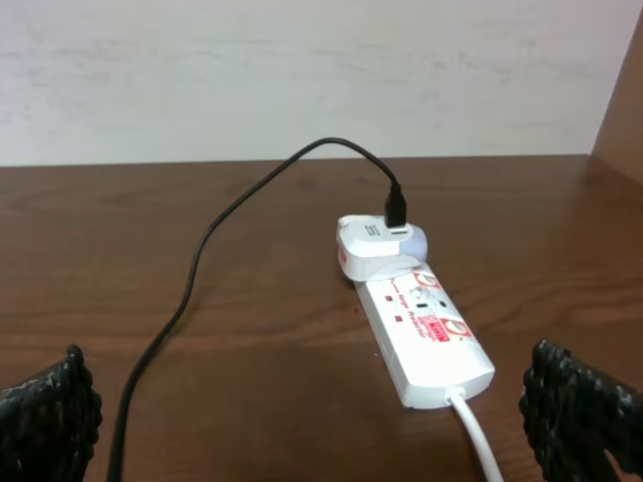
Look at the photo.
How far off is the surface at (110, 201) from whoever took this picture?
48.3 cm.
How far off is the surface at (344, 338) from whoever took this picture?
32.3 cm.
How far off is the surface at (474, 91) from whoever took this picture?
60.6 cm.
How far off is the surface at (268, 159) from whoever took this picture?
60.5 cm.
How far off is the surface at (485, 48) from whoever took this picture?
57.6 cm.
